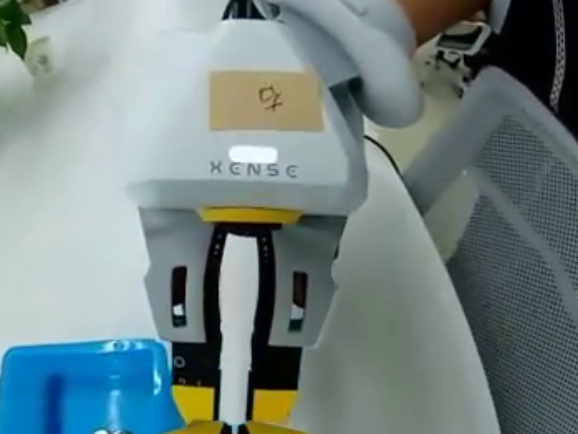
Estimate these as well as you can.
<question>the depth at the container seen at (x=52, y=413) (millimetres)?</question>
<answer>Approx. 183 millimetres</answer>
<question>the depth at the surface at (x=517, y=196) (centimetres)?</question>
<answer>Approx. 27.5 centimetres</answer>
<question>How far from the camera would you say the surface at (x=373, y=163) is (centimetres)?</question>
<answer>Approx. 38.0 centimetres</answer>
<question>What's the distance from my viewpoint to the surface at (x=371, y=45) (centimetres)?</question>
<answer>Approx. 7.7 centimetres</answer>
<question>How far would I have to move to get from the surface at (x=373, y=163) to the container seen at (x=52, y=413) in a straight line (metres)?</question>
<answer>Approx. 0.388 metres</answer>
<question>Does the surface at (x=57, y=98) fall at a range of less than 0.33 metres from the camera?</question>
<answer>No</answer>
